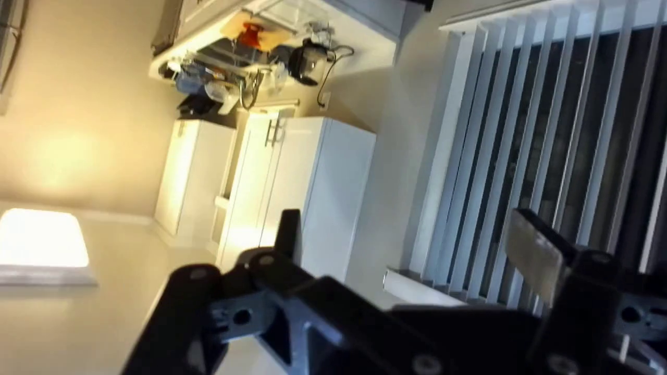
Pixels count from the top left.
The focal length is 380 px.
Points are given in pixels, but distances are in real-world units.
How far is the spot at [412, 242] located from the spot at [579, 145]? Approximately 0.76 metres.
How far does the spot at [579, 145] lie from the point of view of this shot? Approximately 1.30 metres.
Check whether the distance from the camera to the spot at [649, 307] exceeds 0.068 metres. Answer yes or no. Yes.
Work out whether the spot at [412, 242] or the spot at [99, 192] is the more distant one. The spot at [99, 192].
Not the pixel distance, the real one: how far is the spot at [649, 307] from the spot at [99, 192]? Approximately 4.20 metres.
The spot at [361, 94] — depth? Approximately 2.18 metres.
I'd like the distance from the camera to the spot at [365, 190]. Approximately 1.97 metres.
